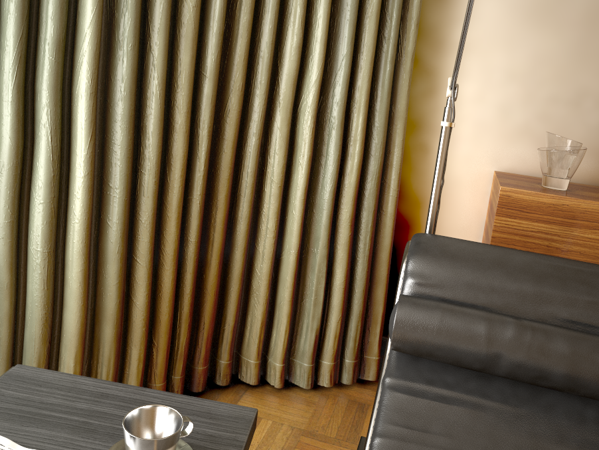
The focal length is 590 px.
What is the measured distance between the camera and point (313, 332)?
7.36 feet

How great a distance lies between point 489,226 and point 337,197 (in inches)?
22.1

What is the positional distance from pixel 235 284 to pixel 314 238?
0.33 metres

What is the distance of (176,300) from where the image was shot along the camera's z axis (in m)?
2.02

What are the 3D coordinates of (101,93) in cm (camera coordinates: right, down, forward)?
(-58, -39, 169)

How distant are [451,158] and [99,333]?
149 cm

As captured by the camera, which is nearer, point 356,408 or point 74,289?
point 74,289

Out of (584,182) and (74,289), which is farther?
(584,182)

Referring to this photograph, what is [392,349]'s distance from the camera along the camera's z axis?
4.57ft

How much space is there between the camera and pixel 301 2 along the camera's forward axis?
189 cm

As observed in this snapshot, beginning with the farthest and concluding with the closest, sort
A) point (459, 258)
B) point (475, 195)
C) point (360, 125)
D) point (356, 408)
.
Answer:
point (475, 195)
point (356, 408)
point (360, 125)
point (459, 258)

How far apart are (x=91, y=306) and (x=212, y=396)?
61 centimetres

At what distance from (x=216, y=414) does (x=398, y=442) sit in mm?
394

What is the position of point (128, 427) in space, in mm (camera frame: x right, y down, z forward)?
(-282, 332, 1002)

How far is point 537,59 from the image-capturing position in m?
2.23

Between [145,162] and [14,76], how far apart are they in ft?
1.42

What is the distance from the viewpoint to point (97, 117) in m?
1.70

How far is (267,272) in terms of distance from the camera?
7.05 feet

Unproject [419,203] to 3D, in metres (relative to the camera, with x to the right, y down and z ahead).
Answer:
(0.50, -0.09, 2.48)

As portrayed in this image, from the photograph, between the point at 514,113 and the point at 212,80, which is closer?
the point at 212,80

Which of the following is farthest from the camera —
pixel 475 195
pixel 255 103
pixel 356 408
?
pixel 475 195

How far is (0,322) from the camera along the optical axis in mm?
1709

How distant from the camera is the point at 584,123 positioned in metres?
2.24
